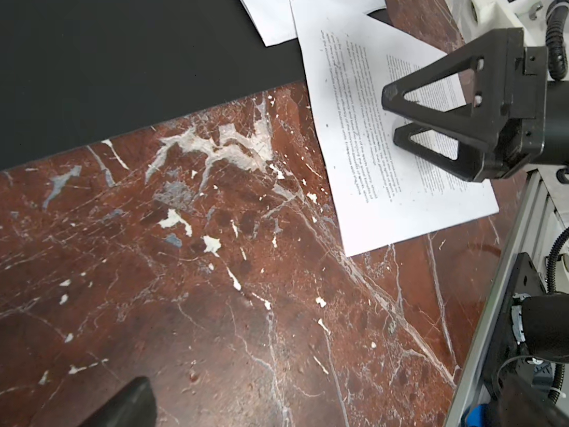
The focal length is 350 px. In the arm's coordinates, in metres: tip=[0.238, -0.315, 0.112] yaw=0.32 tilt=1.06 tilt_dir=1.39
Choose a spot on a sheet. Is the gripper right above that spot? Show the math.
Sheet: at (396, 199)
Spot straight below the gripper: (184, 383)
Gap right in the image ≈ 0.170 m
Gap up in the image ≈ 0.131 m
Image right, in the arm's axes = (cos(yaw), sin(yaw)) = (cos(0.32), sin(0.32)) = (0.949, 0.315)
Image up, in the arm's axes = (-sin(yaw), cos(yaw)) = (-0.315, 0.949)
Move = gap right × image right + gap up × image up = 0.170 × (0.949, 0.315) + 0.131 × (-0.315, 0.949) = (0.120, 0.178) m
Target = tip + move = (0.238, -0.315) + (0.120, 0.178) = (0.358, -0.137) m
Distance to move = √(0.120² + 0.178²) = 0.215 m
Lined up (within 0.02 m)? 0.215 ≥ 0.02, so no
